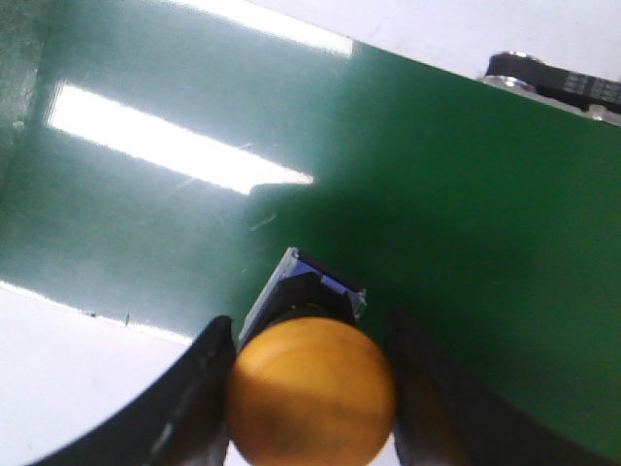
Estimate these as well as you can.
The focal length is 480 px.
What's the camera depth reading for the spot at pixel [244, 340] in cm? Leave out the unit.
12.2

Find the depth of the spot at pixel [553, 411]. Measure in cm. Leave out the unit.
21.1

From the camera, how far is the spot at pixel [354, 417] in cm? Leave out the unit.
9.0

If I'm looking through this camera, how far away is the spot at pixel [365, 65] in cm? Leave out the unit.
20.1

Looking at this photo, is the spot at pixel [332, 431] or the spot at pixel [267, 153] farther from where the picture was taken?
spot at pixel [267, 153]

camera to the spot at pixel [415, 275] distance pls
Measure in cm. Leave out the unit.
20.6

So how far is the spot at pixel [553, 411] from the spot at pixel [332, 431] in cm? Leave out the unit.
16.5

